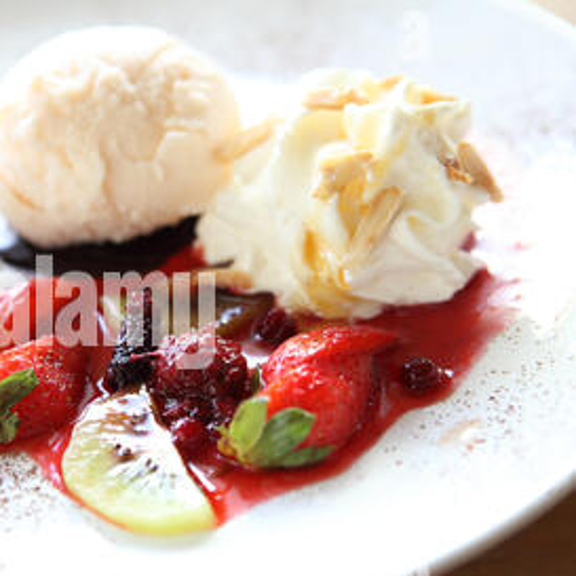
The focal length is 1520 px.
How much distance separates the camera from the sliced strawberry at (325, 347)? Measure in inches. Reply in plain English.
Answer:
The sliced strawberry at (325, 347) is at a depth of 11.9 inches.
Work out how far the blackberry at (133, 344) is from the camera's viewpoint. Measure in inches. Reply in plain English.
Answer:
The camera is separated from the blackberry at (133, 344) by 12.7 inches.
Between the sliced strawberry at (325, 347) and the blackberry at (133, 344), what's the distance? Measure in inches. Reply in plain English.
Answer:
Between the sliced strawberry at (325, 347) and the blackberry at (133, 344), the distance is 1.7 inches.
